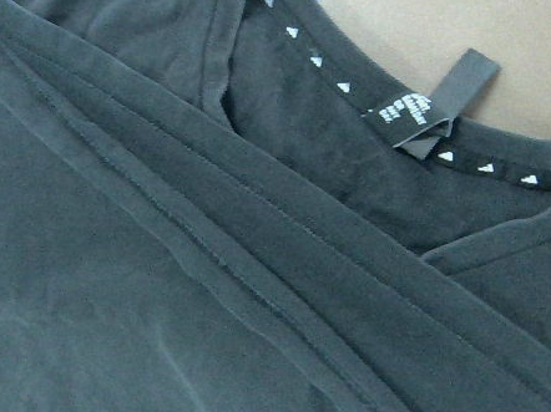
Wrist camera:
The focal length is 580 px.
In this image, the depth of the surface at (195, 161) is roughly 31.3 centimeters.
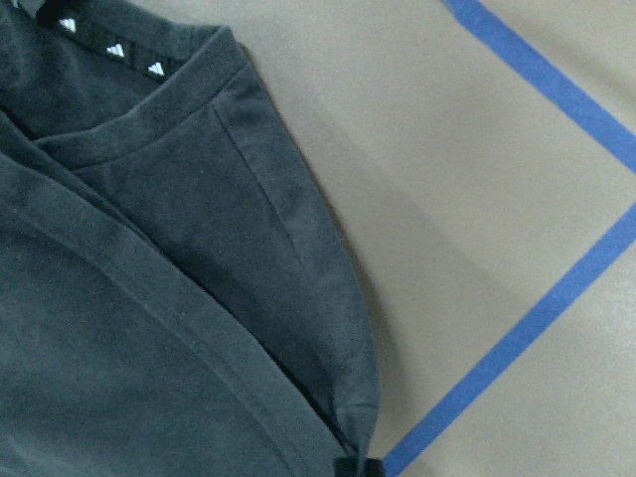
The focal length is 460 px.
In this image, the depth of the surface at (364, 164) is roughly 18.2 centimeters.
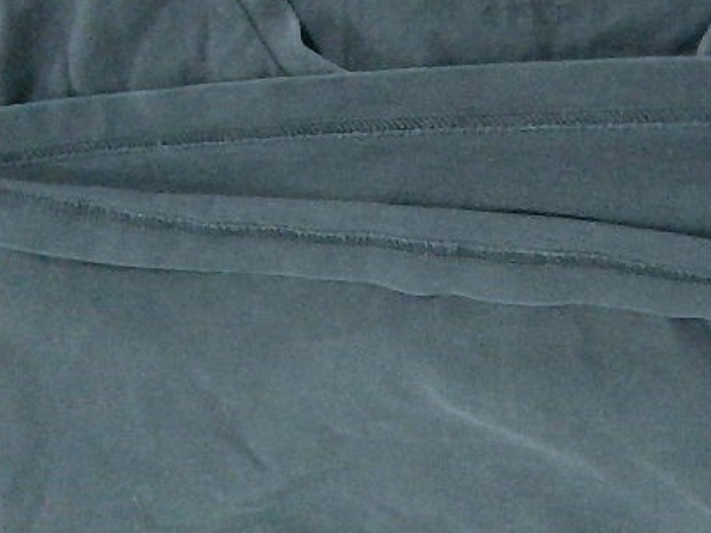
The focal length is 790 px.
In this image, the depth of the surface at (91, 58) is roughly 29.6 centimeters.
